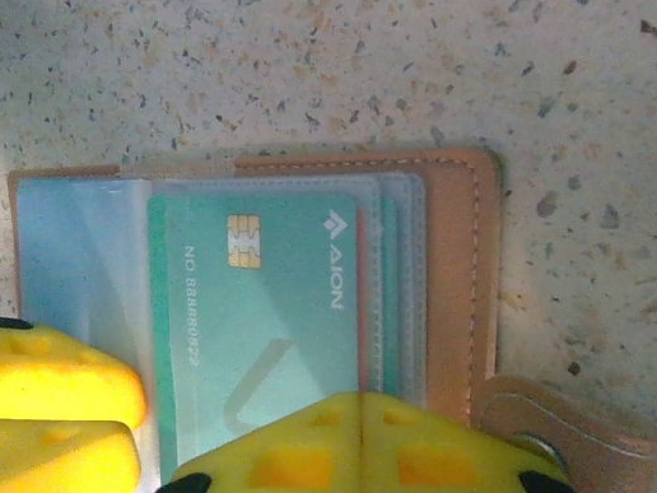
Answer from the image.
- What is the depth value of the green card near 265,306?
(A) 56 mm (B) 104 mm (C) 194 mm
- B
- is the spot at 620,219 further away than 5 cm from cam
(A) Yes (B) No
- A
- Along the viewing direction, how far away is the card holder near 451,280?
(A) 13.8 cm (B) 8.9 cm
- B
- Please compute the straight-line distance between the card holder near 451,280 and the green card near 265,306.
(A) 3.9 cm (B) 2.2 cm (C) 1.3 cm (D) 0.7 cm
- A
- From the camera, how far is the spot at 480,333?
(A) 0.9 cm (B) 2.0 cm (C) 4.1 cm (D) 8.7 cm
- D
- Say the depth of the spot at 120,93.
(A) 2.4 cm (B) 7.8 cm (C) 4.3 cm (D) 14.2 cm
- D
